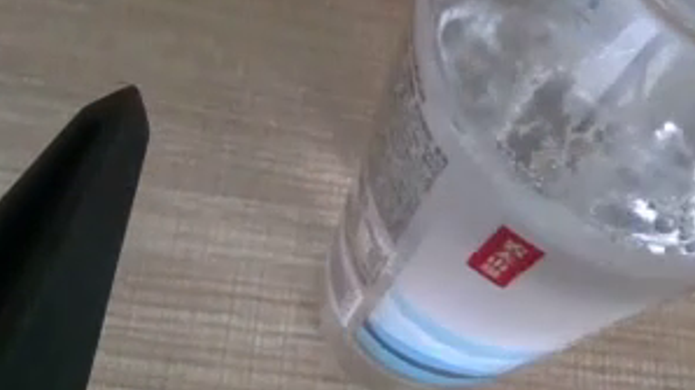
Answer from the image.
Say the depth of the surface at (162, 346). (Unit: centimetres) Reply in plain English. In this image, the depth of the surface at (162, 346) is roughly 21.4 centimetres.
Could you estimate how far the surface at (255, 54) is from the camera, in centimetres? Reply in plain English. The surface at (255, 54) lies at roughly 24.8 centimetres from the camera.
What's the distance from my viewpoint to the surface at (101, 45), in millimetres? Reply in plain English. The estimated depth of the surface at (101, 45) from the camera is 241 millimetres.
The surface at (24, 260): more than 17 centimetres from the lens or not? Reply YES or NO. NO
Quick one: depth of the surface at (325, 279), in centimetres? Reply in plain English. The estimated depth of the surface at (325, 279) from the camera is 22.6 centimetres.
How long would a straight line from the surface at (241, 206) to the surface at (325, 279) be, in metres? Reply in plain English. The Euclidean distance from the surface at (241, 206) to the surface at (325, 279) measures 0.033 metres.
